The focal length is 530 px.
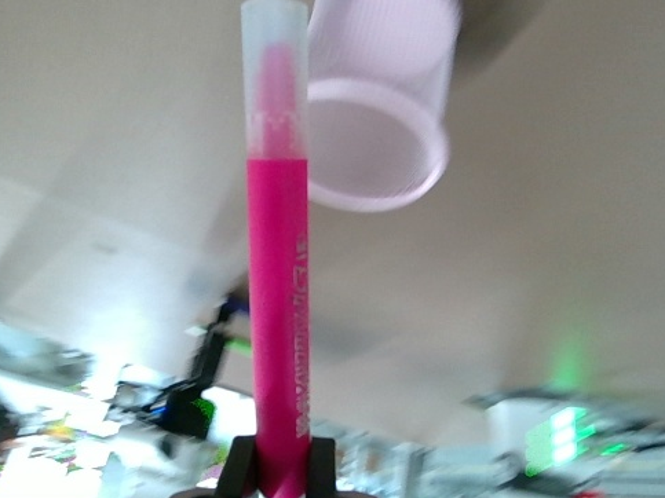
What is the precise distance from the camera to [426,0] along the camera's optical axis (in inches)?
9.70

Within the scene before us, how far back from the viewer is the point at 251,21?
4.82 inches

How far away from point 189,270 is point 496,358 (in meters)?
0.43

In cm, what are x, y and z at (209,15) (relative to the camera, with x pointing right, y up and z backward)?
(-7.4, 14.0, -32.6)

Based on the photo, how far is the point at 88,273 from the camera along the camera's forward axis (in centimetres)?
76.3

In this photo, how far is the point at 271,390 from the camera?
139 mm

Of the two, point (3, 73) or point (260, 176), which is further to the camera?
point (3, 73)

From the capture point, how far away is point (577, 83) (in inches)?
12.35

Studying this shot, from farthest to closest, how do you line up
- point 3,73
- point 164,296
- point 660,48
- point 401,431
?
point 401,431, point 164,296, point 3,73, point 660,48

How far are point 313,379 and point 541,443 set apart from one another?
1.385 feet

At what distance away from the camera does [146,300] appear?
81.5 cm

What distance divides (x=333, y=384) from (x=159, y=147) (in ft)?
2.26

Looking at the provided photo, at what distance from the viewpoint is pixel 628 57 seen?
293 mm

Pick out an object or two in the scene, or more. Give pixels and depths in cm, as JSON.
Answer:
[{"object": "magenta pink pen", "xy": [281, 262], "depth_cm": 13.1}]

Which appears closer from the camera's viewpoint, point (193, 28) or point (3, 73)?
point (193, 28)

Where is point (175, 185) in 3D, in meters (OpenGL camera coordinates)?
(-0.148, 0.060, -0.503)

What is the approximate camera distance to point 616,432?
0.86 meters

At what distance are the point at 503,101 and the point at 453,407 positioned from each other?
2.543 feet
